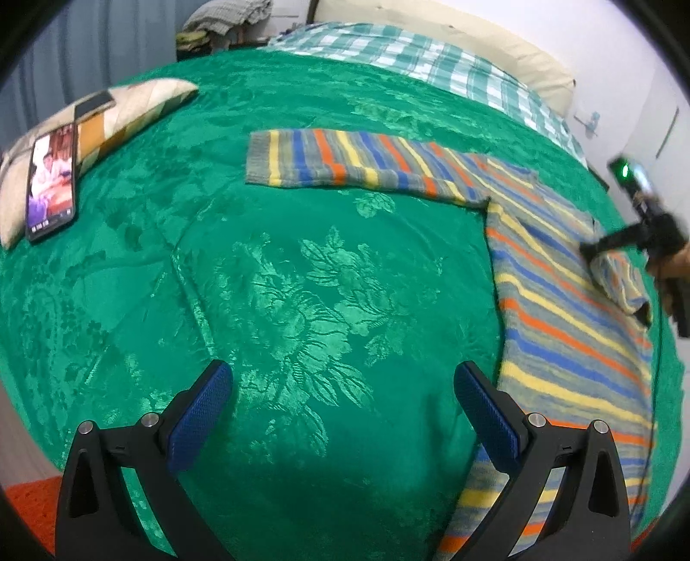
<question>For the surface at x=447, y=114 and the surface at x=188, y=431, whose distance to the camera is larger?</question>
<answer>surface at x=447, y=114</answer>
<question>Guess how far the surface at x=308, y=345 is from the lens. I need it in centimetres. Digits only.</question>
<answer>14</answer>
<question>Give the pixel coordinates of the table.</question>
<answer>not found</answer>
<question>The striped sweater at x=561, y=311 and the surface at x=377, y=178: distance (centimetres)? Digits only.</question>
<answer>21</answer>
